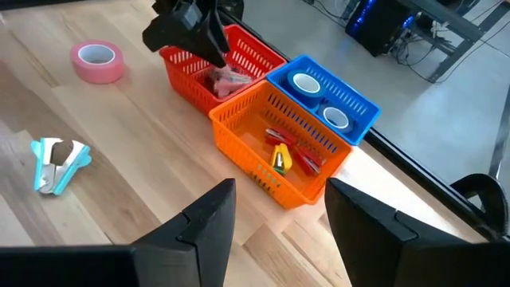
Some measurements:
- If the blue staple remover were slid straight toward the blue roll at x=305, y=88, would it move left or right across the image?
= right
- In the camera's view, which direction should the gripper travel to reach the blue staple remover, left or right?
= left
- If fog creeps into the image from the bottom edge, which of the blue roll or the blue staple remover is swallowed first?
= the blue staple remover
